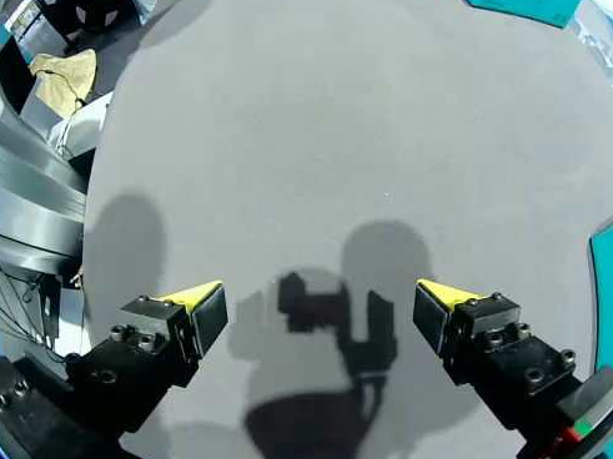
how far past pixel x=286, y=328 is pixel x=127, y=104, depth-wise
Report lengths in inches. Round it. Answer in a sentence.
Relative to the camera, pixel x=127, y=104 is deeper than pixel x=286, y=328 by 3 inches.
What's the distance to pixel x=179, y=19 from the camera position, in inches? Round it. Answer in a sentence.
From where the picture was taken, pixel x=179, y=19 is about 13 inches away.
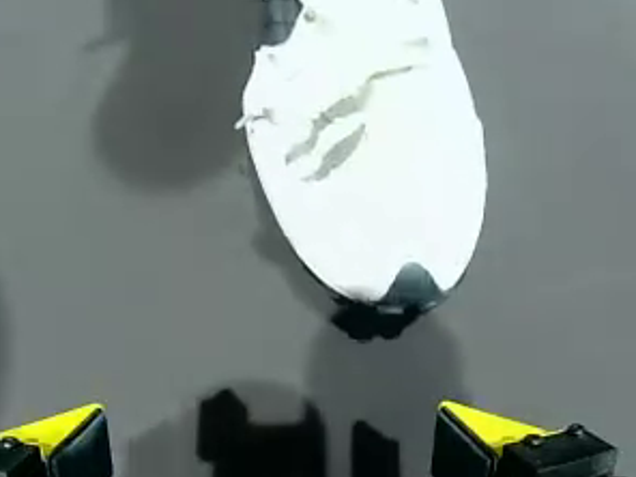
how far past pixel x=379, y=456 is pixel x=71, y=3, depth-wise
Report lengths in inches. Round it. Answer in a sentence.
Relative to the camera, pixel x=71, y=3 is deeper than pixel x=379, y=456 by 4 inches.
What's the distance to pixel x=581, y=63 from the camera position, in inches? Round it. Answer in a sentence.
From where the picture was taken, pixel x=581, y=63 is about 11 inches away.
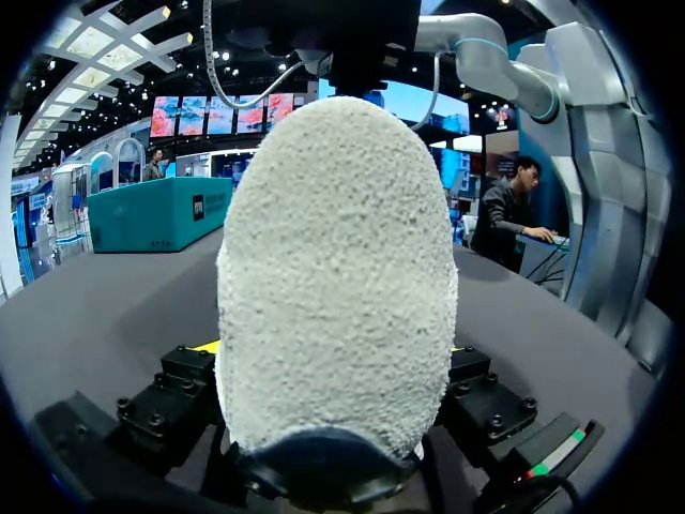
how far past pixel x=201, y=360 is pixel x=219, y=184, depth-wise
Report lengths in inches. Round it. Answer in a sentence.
Relative to the camera, pixel x=219, y=184 is deeper than pixel x=201, y=360 by 19 inches.
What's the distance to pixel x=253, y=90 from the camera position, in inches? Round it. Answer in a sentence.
From where the picture was taken, pixel x=253, y=90 is about 150 inches away.
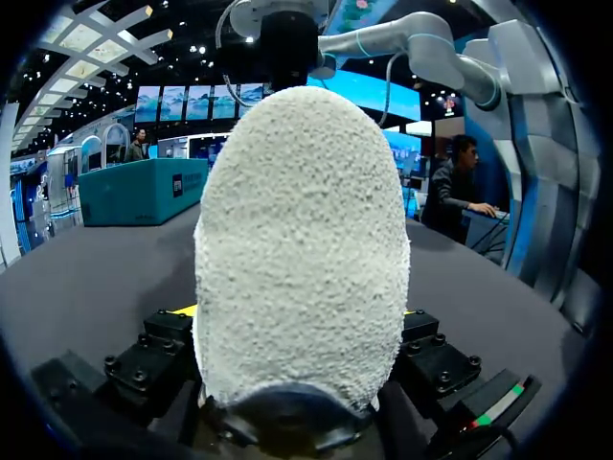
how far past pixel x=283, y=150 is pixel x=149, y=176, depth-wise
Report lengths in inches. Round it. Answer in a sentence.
Relative to the camera, pixel x=149, y=176 is deeper than pixel x=283, y=150 by 10 inches.
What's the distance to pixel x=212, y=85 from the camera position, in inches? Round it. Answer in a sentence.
From where the picture was taken, pixel x=212, y=85 is about 150 inches away.
